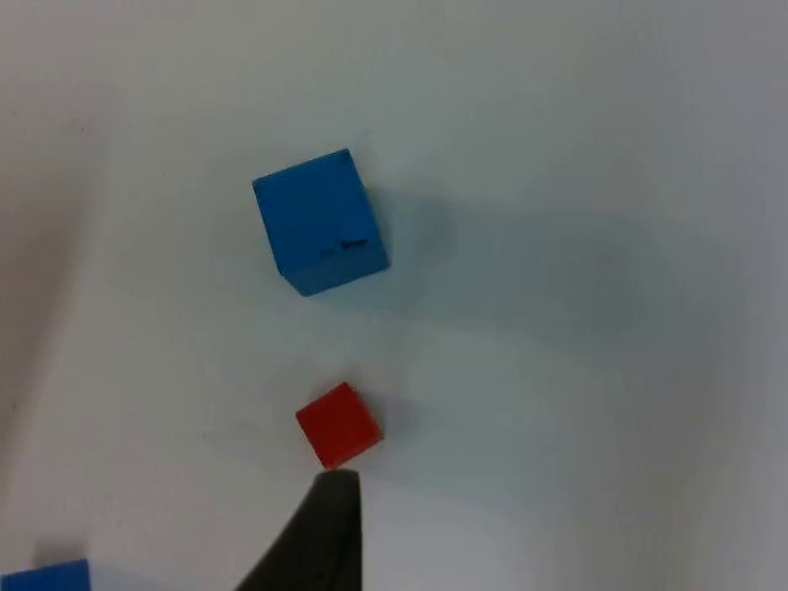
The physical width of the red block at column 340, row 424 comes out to 31 millimeters.
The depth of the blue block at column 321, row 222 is 353 millimeters.
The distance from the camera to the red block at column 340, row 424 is 353 millimeters.
